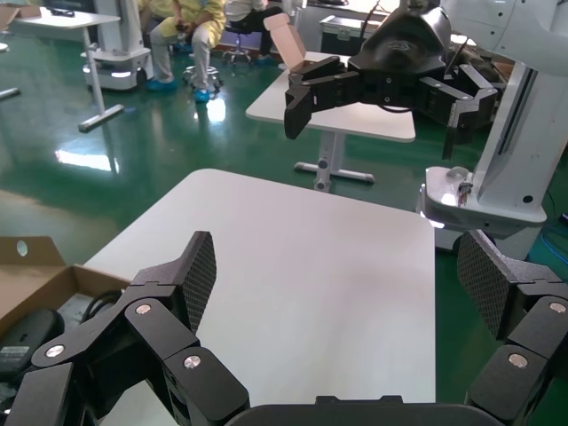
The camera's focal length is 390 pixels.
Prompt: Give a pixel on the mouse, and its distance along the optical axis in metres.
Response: x=13, y=343, 0.5 metres

